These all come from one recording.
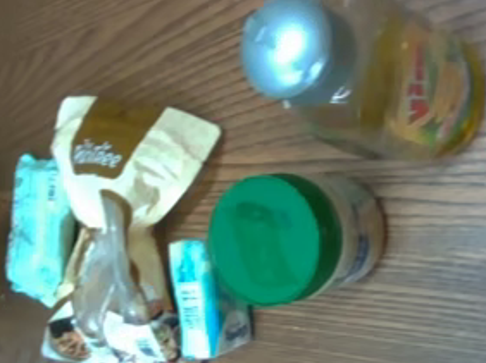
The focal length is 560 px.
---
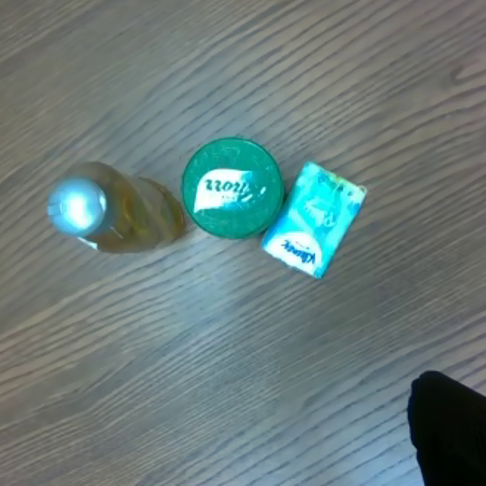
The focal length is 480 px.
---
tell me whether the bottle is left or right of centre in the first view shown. right
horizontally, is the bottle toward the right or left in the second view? left
